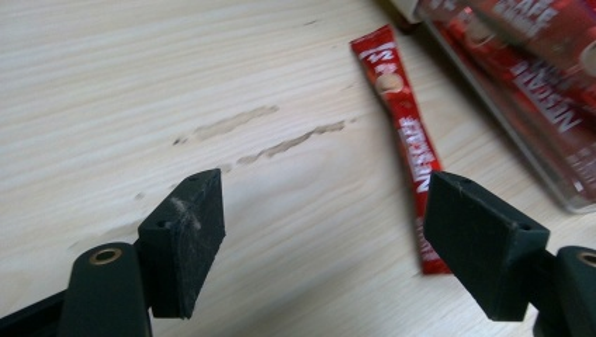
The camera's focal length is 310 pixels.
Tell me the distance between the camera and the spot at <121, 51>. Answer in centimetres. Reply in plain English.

Estimated at 17.6 centimeters.

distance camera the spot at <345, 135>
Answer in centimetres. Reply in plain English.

Maybe 16.4 centimeters.

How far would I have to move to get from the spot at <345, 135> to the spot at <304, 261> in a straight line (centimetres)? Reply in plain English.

7.0 centimeters or so.

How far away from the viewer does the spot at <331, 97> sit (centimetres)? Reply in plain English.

Depth: 17.5 centimeters.

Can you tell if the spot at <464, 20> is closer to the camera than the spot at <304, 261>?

No.

